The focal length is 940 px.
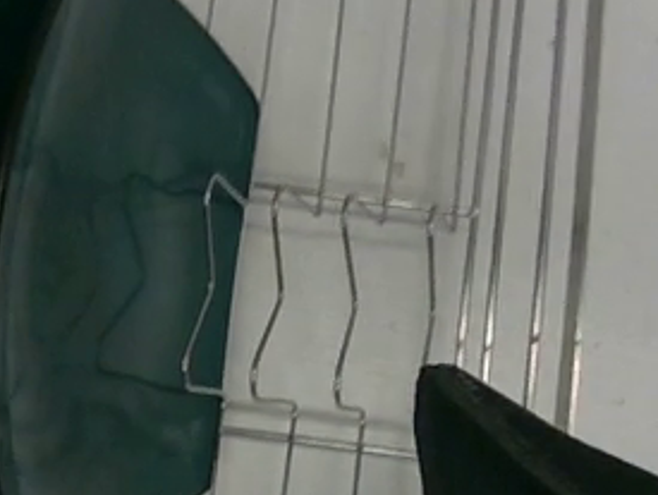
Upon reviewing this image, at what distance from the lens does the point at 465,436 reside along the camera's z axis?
0.412 feet

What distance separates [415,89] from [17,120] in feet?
0.84

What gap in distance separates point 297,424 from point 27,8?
0.23 metres

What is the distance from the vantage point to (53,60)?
0.785ft

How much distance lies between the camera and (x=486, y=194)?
1.480ft

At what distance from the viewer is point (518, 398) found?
438mm

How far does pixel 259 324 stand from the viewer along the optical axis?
0.43 meters

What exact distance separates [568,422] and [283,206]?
162 millimetres

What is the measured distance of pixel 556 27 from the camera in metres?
0.47

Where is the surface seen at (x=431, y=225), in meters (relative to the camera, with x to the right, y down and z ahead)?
(0.046, -0.010, 0.444)

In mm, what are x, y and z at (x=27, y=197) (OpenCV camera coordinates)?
(-78, -13, 234)

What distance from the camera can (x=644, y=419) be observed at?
443mm

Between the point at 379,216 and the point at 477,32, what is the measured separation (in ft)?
0.34

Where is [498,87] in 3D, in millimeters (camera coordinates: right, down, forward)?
(79, -76, 461)

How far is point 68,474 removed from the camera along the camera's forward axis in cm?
27.3

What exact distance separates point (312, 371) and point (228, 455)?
5.3cm

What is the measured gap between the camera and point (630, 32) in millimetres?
473

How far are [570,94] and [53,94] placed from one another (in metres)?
0.29
